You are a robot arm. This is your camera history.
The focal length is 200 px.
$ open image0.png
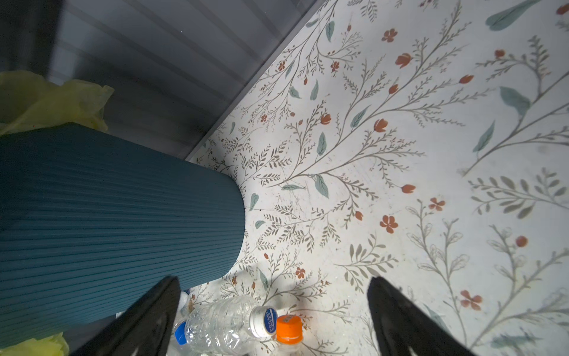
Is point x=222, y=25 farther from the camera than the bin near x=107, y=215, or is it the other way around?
point x=222, y=25
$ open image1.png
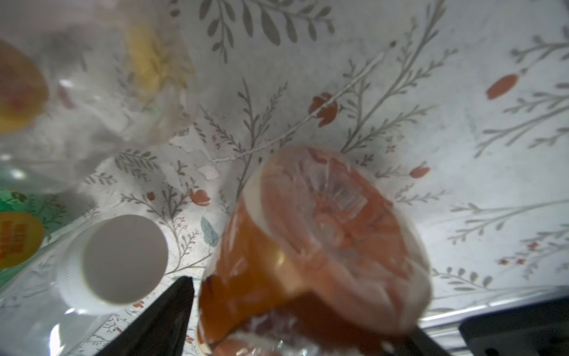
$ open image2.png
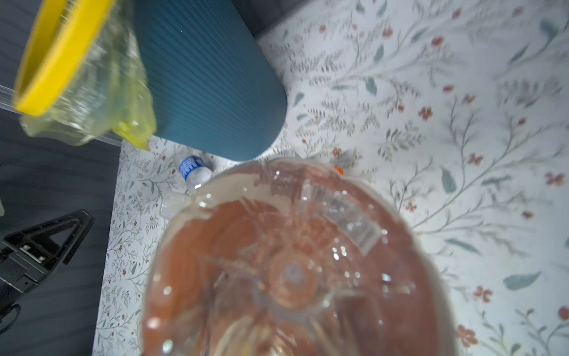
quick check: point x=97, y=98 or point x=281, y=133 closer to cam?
point x=97, y=98
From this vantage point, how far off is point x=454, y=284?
225 mm
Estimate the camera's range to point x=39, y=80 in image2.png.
154 mm
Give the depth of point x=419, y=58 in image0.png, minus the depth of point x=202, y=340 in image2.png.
153 mm
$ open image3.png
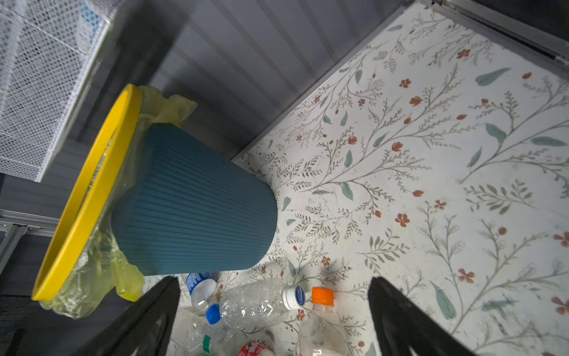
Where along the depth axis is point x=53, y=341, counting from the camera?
592 mm
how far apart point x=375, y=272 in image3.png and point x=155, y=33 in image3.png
520 mm
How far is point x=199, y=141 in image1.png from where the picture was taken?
99 mm
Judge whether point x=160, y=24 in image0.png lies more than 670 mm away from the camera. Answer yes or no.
no
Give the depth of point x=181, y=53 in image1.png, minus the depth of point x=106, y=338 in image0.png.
21 mm
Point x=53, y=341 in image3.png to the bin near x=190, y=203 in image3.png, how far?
764 mm
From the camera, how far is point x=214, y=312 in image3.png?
399 mm
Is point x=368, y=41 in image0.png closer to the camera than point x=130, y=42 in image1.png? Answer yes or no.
no
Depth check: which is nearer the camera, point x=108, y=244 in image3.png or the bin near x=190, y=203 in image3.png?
point x=108, y=244 in image3.png
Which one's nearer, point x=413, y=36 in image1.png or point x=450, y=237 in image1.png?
point x=413, y=36 in image1.png
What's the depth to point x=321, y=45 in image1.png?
72 mm
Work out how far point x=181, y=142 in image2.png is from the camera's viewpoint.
312 mm
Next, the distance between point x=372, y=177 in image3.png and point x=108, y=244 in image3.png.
349 mm
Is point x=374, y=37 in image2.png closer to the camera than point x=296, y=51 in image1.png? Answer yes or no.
no
